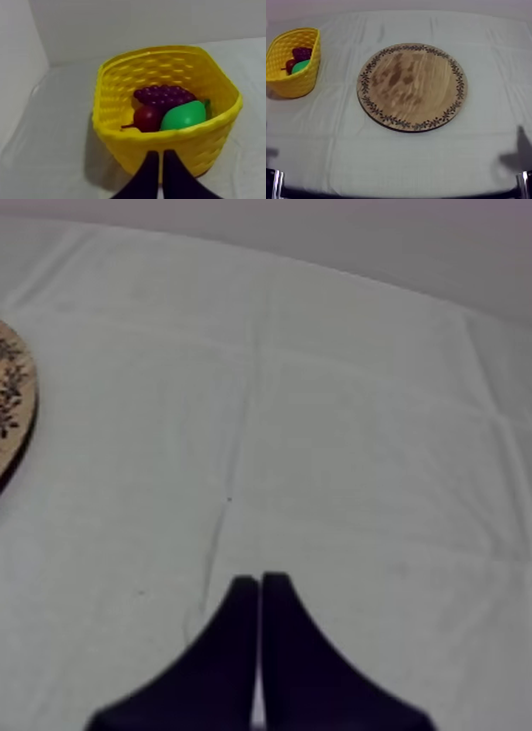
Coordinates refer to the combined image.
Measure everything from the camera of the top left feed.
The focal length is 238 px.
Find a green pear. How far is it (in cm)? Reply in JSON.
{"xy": [184, 116], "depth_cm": 35.0}
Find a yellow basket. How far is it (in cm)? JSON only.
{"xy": [109, 84], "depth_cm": 41.7}
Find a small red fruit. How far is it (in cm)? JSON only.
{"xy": [148, 117], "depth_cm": 37.9}
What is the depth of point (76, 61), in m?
0.749
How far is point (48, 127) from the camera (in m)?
0.483
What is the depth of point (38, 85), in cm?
66.0
